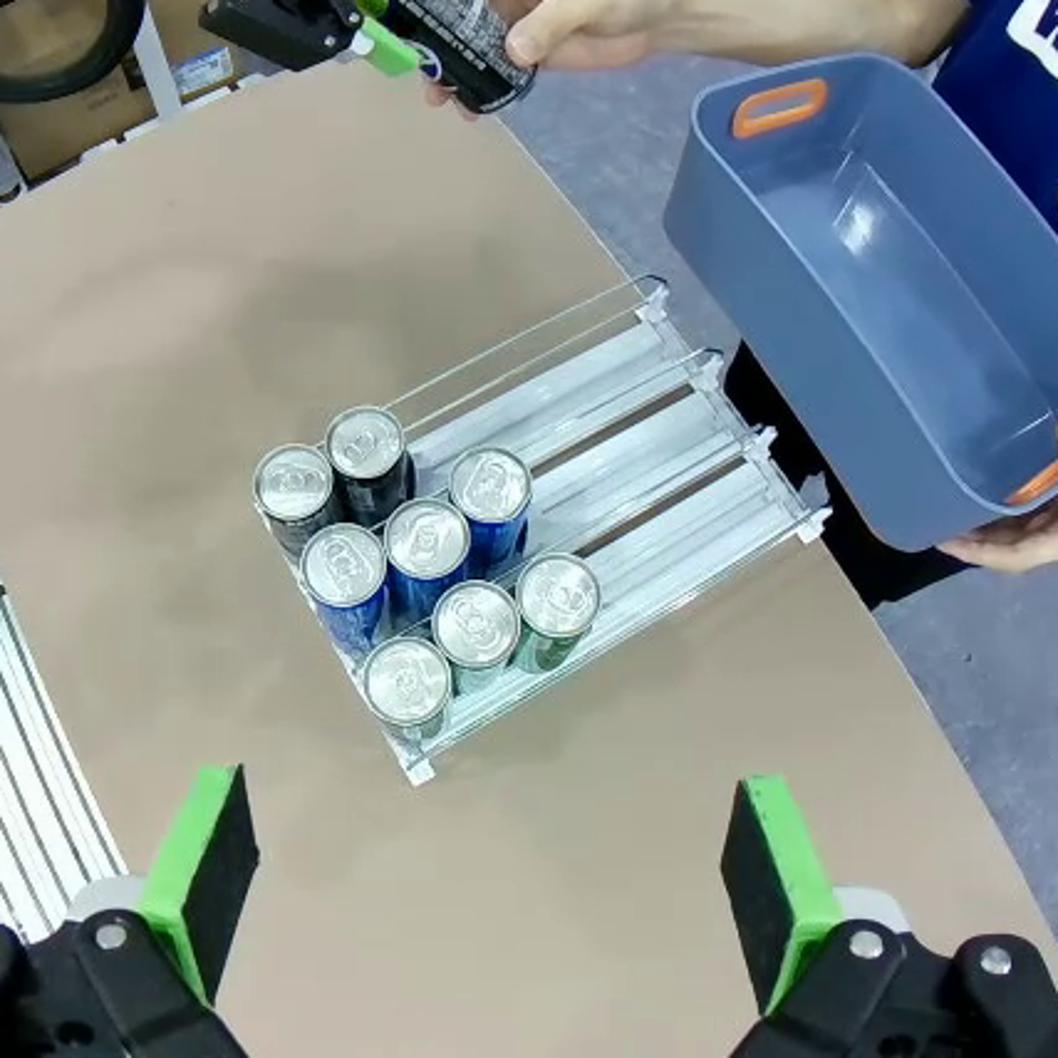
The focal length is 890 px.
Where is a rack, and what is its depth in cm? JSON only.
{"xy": [660, 486], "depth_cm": 69.3}
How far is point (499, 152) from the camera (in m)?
0.803
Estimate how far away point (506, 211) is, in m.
0.780
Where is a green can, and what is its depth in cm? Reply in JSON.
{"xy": [561, 595], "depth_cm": 52.4}
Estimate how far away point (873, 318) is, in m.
0.516
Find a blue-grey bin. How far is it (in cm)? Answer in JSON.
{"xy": [918, 313], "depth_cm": 51.4}
